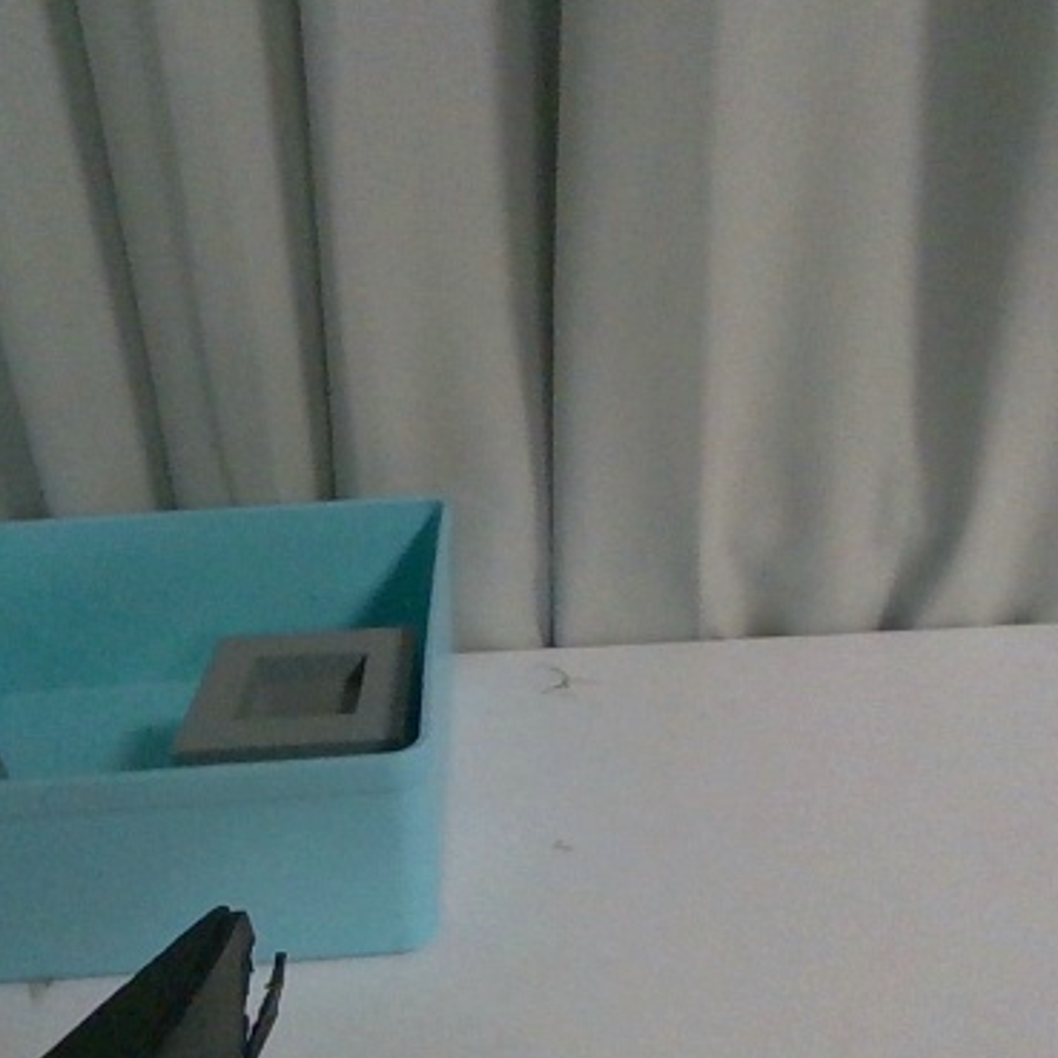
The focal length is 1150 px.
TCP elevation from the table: 26.8 centimeters.
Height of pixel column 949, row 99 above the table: 28.4 centimeters.
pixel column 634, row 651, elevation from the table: 0.0 centimeters.
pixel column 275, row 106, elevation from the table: 29.1 centimeters.
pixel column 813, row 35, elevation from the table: 31.2 centimeters.
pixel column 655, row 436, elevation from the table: 13.1 centimeters.
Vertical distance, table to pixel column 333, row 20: 32.4 centimeters.
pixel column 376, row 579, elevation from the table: 5.8 centimeters.
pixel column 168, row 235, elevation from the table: 24.0 centimeters.
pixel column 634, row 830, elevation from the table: 0.0 centimeters.
